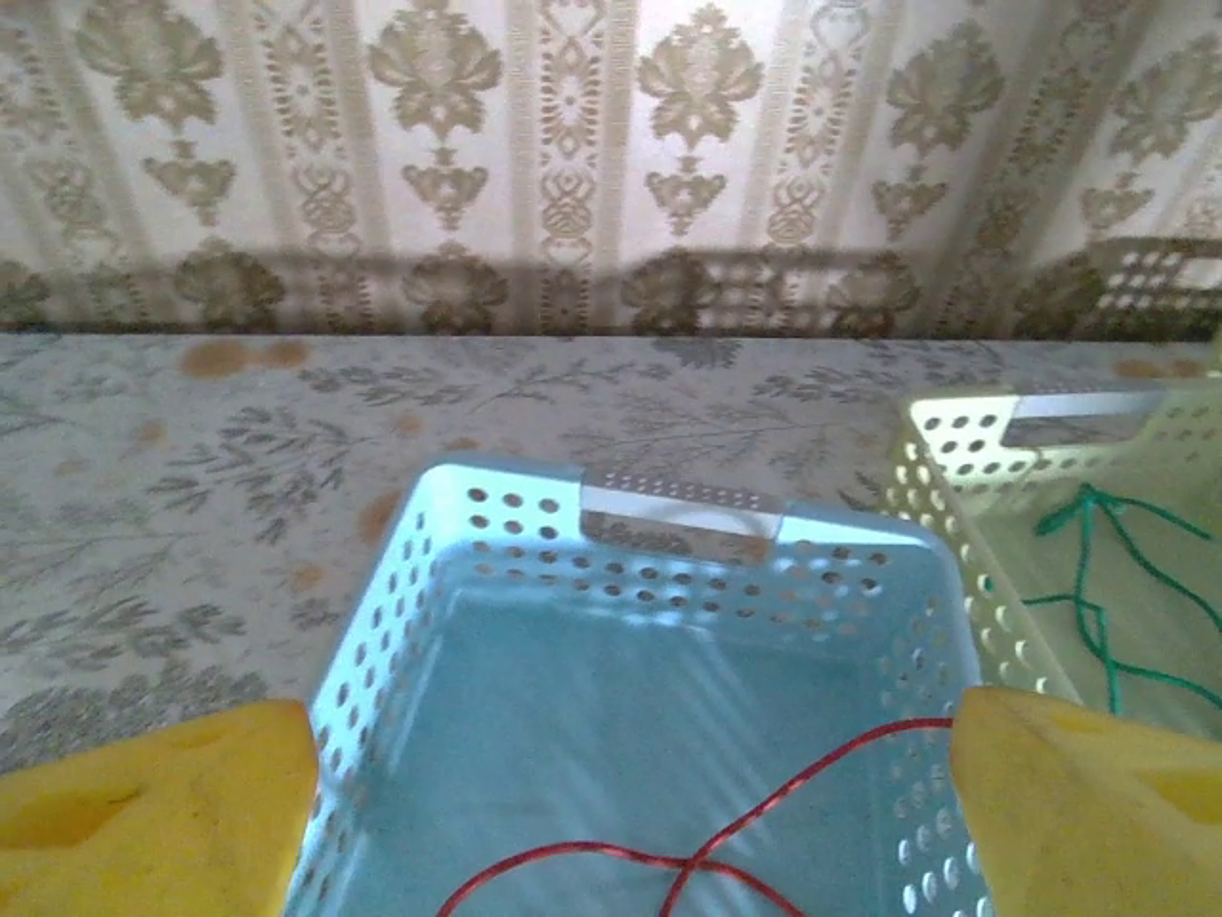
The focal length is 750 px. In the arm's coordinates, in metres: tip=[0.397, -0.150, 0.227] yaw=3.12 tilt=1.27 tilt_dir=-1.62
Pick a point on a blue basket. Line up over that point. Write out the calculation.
Blue basket: pixel (678, 520)
Spot straight below the gripper: below the image
Offset right in the image ≈ 0.033 m
Offset up in the image ≈ 0.155 m
Image right, in the arm's axes = (cos(yaw), sin(yaw)) = (cos(3.12), sin(3.12)) = (-1.000, 0.022)
Image up, in the arm's axes = (-sin(yaw), cos(yaw)) = (-0.022, -1.000)
Move = offset right × image right + offset up × image up = 0.033 × (-1.000, 0.022) + 0.155 × (-0.022, -1.000) = (-0.036, -0.154) m
New position = tip + move = (0.397, -0.150) + (-0.036, -0.154) = (0.361, -0.304) m
Length of the move = √((-0.036)² + (-0.154)²) = 0.158 m
Already lined up (within 0.02 m)? 0.158 ≥ 0.02, so no
